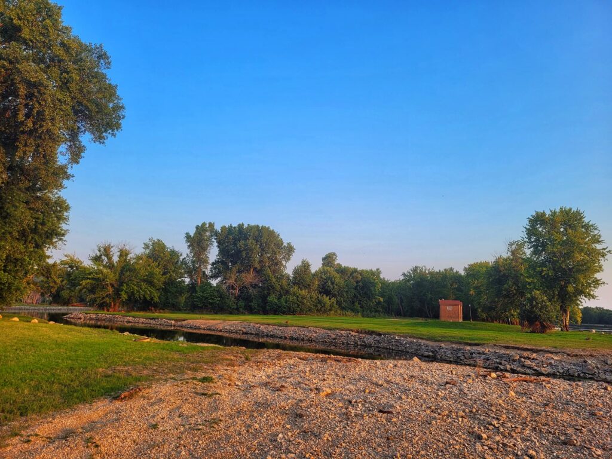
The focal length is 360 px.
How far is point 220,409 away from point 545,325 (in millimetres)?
42508

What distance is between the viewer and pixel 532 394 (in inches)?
470

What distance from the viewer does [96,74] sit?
21047 mm

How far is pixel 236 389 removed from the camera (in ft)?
37.0

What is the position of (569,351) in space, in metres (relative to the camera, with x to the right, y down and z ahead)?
(17.16, 7.93, 23.20)

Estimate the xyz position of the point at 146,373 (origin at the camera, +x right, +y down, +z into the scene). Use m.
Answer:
(-5.71, 5.15, 12.76)

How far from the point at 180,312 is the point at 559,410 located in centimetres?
7374

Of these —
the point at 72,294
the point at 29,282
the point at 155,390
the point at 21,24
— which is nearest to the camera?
the point at 155,390

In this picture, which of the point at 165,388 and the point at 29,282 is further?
the point at 29,282

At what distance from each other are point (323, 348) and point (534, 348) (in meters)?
15.0

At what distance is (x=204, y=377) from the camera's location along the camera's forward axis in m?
12.6

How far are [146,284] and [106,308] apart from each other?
8536 mm

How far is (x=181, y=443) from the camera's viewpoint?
6852 millimetres

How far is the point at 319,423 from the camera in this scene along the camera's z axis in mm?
8195

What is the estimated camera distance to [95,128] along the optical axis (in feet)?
73.8

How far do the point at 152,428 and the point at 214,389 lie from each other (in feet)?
12.0

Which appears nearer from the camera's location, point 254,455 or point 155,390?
point 254,455

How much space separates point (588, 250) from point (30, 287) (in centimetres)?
5740

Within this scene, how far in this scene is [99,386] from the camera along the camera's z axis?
10.3 metres

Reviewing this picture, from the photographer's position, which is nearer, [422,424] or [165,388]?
[422,424]

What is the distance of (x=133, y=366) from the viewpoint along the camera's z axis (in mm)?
13727

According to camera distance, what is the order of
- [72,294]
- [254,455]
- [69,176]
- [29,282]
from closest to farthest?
[254,455] → [69,176] → [29,282] → [72,294]

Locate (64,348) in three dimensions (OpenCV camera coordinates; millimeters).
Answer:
(-10943, 5383, 16156)
